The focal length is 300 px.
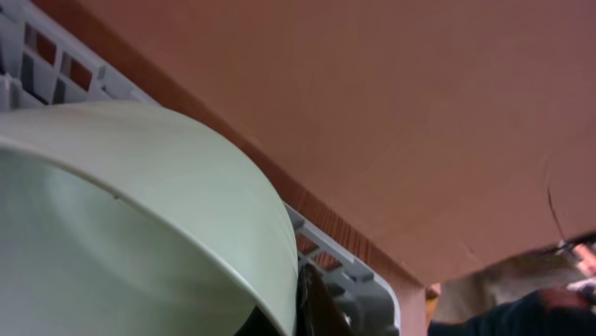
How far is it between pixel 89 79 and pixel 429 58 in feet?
1.075

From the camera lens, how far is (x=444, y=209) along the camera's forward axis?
427 mm

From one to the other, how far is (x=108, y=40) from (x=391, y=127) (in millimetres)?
388

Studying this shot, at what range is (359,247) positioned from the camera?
0.490 metres

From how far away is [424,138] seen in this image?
373 millimetres

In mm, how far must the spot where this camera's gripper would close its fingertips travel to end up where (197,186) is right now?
46

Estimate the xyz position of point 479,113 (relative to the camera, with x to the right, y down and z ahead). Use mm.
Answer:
(207, -60, 338)

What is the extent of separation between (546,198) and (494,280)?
255.0 centimetres

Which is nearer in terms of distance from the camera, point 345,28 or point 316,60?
point 345,28

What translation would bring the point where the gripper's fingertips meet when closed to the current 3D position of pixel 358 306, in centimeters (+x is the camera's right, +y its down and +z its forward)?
(7.0, 11.7, 23.4)

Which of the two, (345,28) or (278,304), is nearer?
(278,304)

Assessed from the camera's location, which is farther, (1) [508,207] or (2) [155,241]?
(1) [508,207]

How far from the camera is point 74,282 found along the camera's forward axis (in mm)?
114

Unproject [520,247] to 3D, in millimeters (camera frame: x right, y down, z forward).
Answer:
(325, 116, 432)

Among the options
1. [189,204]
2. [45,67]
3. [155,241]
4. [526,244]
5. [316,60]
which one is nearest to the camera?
[189,204]

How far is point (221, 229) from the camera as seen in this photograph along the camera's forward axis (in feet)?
0.212

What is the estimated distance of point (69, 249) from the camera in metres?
0.113

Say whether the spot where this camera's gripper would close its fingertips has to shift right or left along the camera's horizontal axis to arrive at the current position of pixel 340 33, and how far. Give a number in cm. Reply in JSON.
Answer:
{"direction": "right", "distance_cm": 4.9}

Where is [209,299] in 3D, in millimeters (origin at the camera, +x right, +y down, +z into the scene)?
(-36, 55, 125)

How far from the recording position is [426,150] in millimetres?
381

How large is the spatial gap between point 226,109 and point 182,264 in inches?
13.13

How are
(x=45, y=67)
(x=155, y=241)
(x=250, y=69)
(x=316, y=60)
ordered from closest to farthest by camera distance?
1. (x=155, y=241)
2. (x=45, y=67)
3. (x=316, y=60)
4. (x=250, y=69)

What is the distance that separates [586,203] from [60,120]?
0.508 m

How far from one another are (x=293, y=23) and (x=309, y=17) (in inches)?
0.76

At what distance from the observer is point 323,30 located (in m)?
0.331

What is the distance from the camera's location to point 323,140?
1.356 ft

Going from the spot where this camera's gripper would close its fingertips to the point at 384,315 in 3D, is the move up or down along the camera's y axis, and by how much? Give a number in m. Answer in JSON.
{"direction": "down", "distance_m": 0.116}
